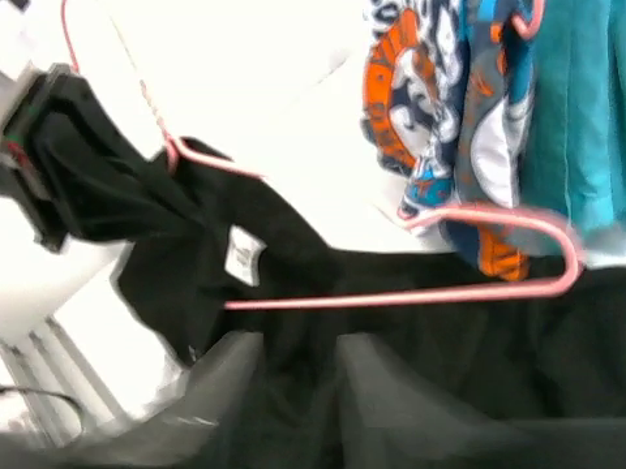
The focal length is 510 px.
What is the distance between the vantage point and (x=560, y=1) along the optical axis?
0.976 ft

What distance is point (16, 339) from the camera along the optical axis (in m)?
0.716

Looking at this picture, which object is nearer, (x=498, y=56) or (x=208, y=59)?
(x=498, y=56)

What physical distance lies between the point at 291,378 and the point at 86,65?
0.577 m

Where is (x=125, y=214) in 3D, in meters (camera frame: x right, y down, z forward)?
(-0.122, -0.013, 0.333)

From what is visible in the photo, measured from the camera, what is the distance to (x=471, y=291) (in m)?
0.446

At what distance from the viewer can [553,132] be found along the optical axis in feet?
1.163

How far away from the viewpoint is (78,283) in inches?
32.07

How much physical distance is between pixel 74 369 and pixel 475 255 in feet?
1.644

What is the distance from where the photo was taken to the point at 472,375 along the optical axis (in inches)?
15.67

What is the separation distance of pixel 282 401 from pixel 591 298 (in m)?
0.260

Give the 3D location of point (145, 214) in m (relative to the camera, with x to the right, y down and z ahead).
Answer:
(-0.110, -0.013, 0.336)

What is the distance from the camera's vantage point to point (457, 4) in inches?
11.57

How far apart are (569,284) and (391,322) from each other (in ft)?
0.491

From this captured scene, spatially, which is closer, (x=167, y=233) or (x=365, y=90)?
(x=167, y=233)

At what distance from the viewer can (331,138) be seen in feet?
2.535

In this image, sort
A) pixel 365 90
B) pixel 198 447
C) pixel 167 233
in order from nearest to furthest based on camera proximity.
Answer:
pixel 198 447
pixel 167 233
pixel 365 90

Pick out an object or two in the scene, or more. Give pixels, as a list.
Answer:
- white label (238, 259)
- hanger (404, 295)
